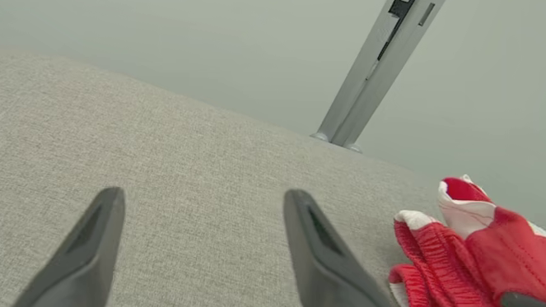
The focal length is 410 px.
Hey, which is nearer the camera, the spot at [462, 244] or the spot at [513, 114]? -> The spot at [462, 244].
The spot at [43, 128] is it farther from camera than the spot at [462, 13]? Yes or no? -> No.
Is the spot at [237, 237] in excess of 13 centimetres from the lens? Yes or no? -> Yes.
how far away is the spot at [259, 72] from the camera in this shot
Use centimetres. Say it as you would aloud. -> Seventy-two centimetres.
Judging from the image, how far is the spot at [473, 119] from the spot at [462, 13] in centimetres? Say it as you would aloud. -> Nineteen centimetres.
